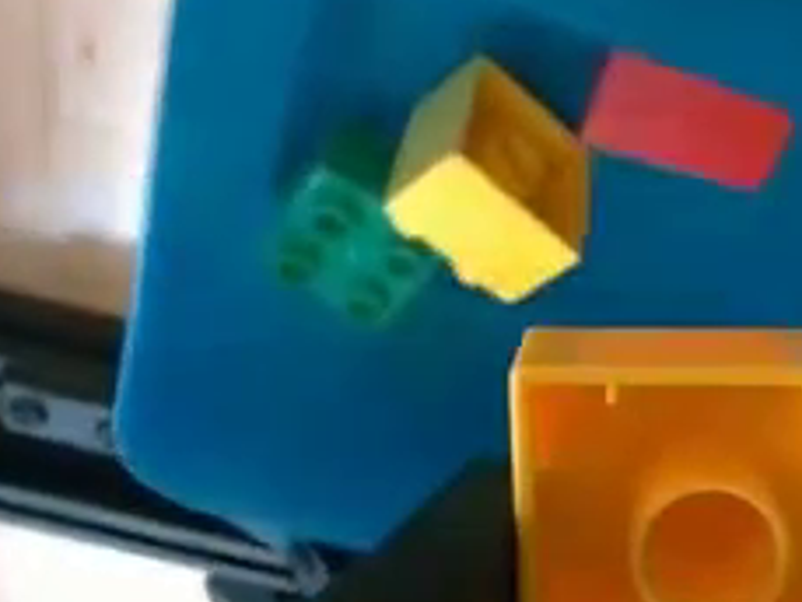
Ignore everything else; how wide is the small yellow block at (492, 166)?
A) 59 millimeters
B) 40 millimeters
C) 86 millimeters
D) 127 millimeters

B

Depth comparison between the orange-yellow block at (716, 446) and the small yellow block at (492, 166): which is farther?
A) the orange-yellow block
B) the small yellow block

B

